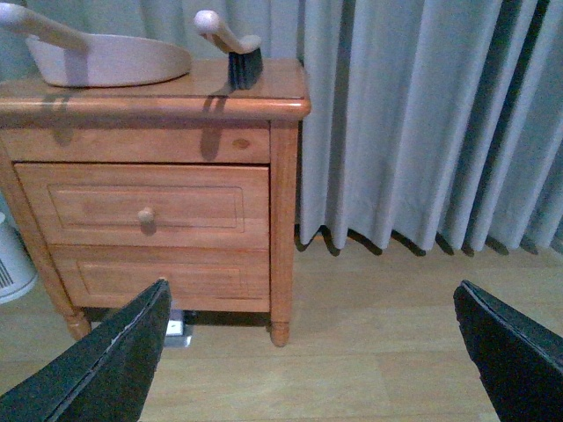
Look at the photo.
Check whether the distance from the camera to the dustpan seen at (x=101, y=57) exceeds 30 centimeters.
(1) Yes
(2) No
(1)
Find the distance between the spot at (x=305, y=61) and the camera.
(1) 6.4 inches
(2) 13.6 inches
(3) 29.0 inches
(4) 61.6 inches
(3)
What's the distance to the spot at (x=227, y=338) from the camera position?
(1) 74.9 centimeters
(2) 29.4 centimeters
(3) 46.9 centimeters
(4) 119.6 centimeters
(1)
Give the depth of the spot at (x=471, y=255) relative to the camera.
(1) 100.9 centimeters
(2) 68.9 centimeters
(1)
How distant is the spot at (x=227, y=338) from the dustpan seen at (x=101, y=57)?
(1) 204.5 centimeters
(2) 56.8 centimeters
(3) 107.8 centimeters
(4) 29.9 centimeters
(2)
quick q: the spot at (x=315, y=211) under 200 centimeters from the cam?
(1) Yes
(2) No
(1)
